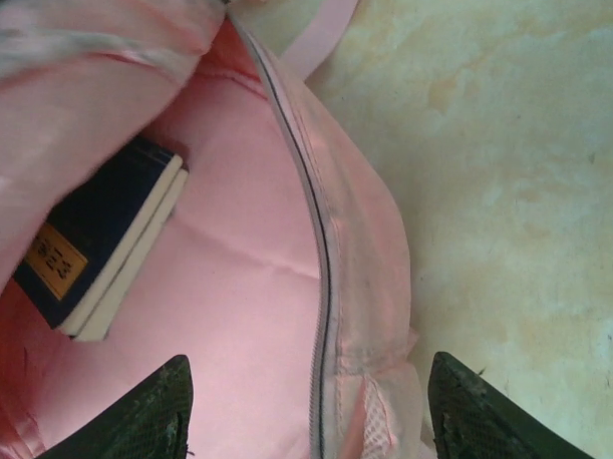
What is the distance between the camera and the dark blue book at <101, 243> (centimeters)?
24.4 centimeters, roughly.
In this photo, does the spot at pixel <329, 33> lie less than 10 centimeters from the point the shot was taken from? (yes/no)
no
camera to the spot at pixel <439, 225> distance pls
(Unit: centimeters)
Around 20.3 centimeters.
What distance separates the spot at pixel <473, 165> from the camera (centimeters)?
About 20.0 centimeters.
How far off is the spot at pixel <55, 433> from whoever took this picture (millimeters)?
The spot at pixel <55, 433> sits about 271 millimeters away.
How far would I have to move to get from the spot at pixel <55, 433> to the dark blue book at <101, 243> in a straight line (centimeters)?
14.4 centimeters
